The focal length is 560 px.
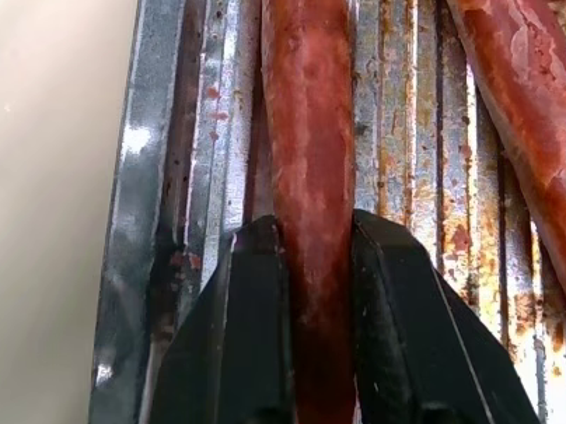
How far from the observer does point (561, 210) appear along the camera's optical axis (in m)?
0.096

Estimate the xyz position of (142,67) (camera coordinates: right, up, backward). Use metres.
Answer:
(-0.025, 0.026, -0.098)

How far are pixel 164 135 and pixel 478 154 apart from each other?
0.060 m

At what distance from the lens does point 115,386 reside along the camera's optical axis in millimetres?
89

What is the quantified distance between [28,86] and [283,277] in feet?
0.230

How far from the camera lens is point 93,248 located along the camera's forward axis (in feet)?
0.339

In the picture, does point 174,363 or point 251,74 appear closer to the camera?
point 174,363

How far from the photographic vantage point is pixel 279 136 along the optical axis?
9.4 cm

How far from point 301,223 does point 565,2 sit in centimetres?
7.1

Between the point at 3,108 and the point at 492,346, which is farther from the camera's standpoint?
the point at 3,108

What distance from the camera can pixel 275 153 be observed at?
0.311 feet

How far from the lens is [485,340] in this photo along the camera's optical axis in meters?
0.067

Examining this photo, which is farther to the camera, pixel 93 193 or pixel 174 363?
pixel 93 193

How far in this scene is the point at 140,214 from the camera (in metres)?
0.093

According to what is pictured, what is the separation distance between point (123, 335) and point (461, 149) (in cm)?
7.1

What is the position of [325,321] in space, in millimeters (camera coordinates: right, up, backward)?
(7, -17, -86)

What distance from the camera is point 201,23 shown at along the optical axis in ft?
0.345
